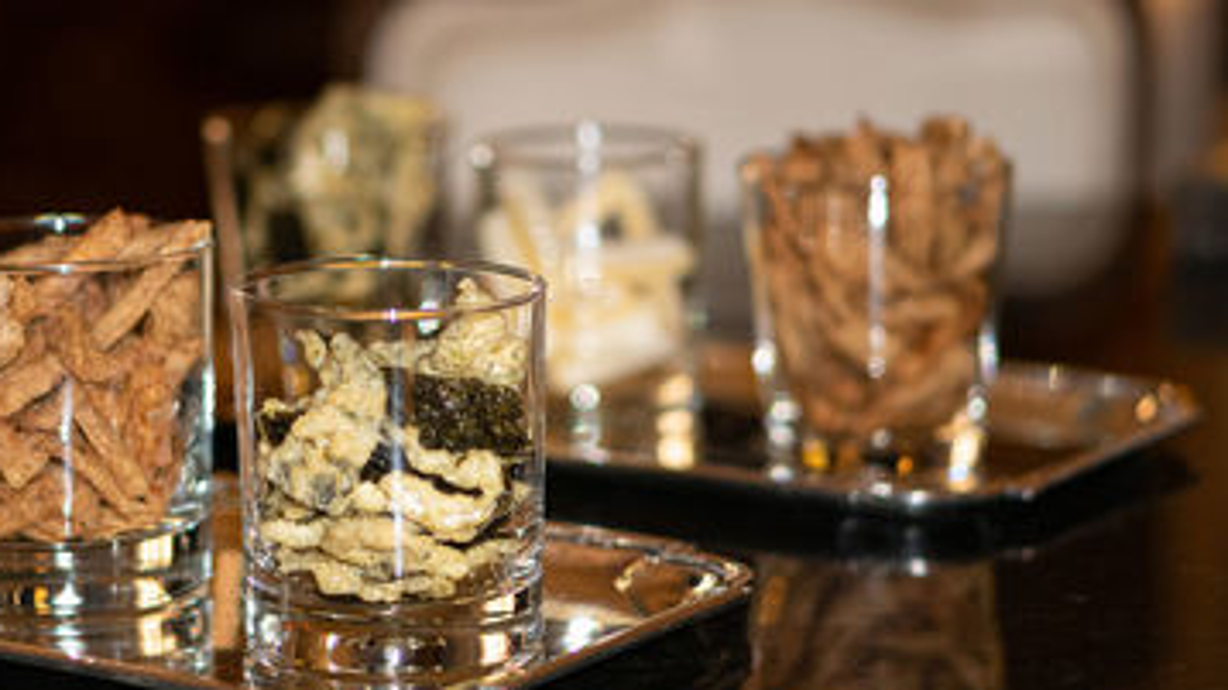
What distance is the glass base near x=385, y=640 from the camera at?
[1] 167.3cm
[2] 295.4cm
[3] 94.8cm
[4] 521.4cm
[3] 94.8cm

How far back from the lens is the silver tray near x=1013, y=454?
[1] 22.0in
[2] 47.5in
[2] 47.5in

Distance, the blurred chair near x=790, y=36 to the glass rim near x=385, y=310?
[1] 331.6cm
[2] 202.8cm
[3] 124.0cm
[3] 124.0cm

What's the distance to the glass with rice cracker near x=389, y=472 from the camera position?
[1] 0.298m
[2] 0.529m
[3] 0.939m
[3] 0.939m

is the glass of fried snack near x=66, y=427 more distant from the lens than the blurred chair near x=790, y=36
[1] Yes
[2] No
[2] No

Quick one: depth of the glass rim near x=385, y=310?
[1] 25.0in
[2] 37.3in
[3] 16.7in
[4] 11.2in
[2] 37.3in

